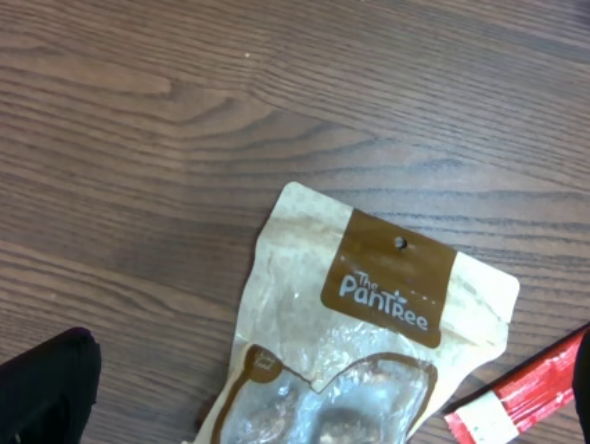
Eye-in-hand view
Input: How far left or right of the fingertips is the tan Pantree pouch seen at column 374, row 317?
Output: Right by 0.024 m.
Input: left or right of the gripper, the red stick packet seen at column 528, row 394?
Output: Right.
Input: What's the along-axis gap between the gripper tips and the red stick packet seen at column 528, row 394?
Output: 0.117 m.
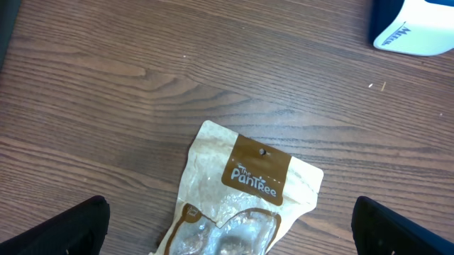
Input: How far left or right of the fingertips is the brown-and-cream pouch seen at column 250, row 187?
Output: Right by 0.024 m.
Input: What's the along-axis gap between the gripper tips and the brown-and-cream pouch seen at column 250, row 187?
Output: 0.123 m.
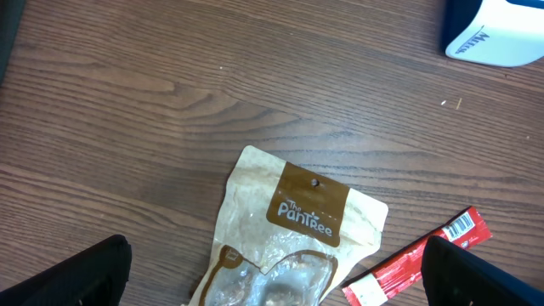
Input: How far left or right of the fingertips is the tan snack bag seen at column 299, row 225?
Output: Right by 0.024 m.
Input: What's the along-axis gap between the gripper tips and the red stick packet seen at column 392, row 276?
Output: 0.116 m.
